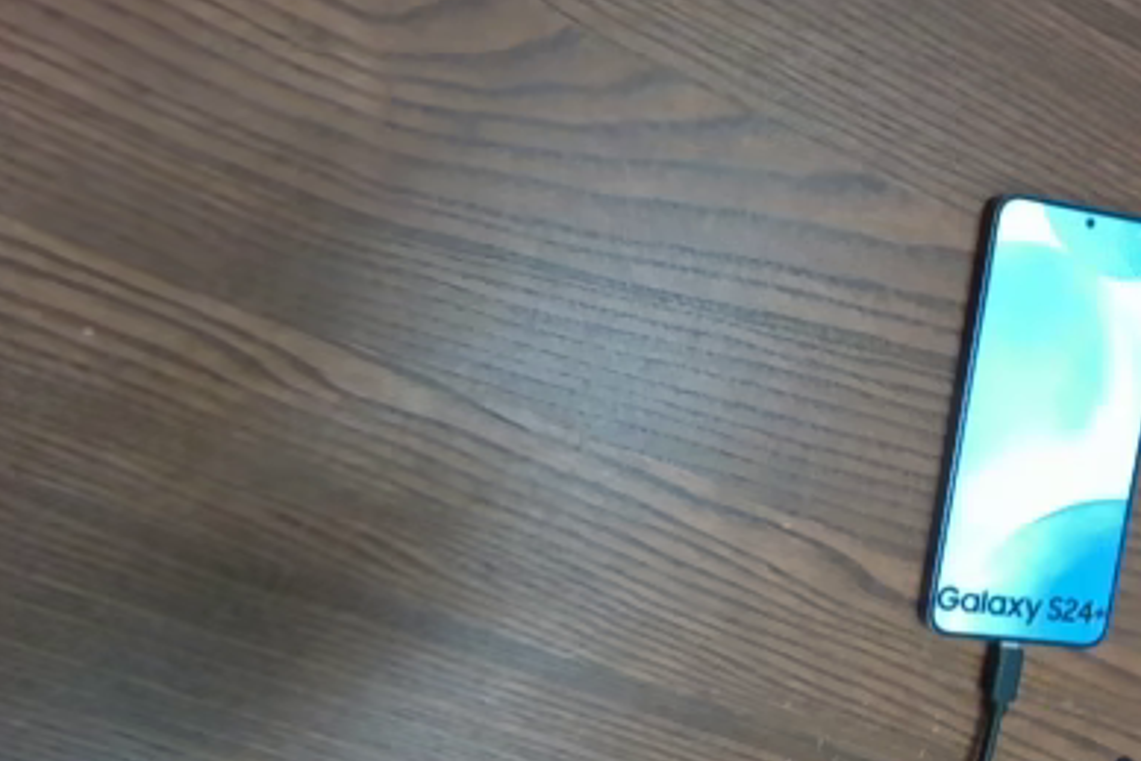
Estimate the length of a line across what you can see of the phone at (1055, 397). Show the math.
Real span ≈ 15.5 cm
Opposite edges: (1015, 639), (1087, 210)
Span in pixels = √((1087 − 1015)² + (639 − 210)²) = 435 px
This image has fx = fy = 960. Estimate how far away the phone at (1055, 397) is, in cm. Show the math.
Depth = focal length × real span ÷ span in pixels = 960 × 15.5 ÷ 435 = 34.2 cm
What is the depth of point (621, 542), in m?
0.323
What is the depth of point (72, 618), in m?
0.292
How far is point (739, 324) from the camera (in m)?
0.323
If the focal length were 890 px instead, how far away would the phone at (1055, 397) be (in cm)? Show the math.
Depth = focal length × real span ÷ span in pixels = 890 × 15.5 ÷ 435 = 31.7 cm
